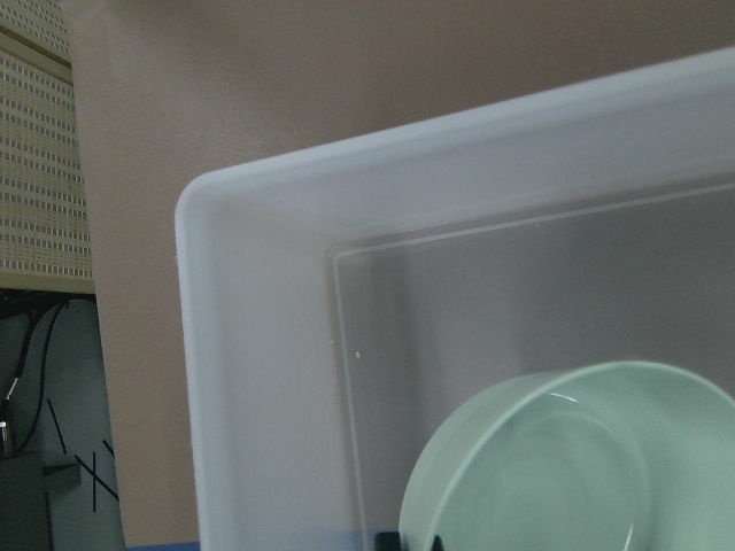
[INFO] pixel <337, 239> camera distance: 10.3 inches
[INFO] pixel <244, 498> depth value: 7.4 inches
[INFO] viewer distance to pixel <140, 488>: 11.8 inches
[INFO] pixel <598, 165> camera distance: 8.1 inches
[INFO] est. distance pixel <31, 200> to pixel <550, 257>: 36.9 inches
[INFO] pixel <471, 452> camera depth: 6.9 inches
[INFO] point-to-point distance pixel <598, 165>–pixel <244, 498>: 7.1 inches
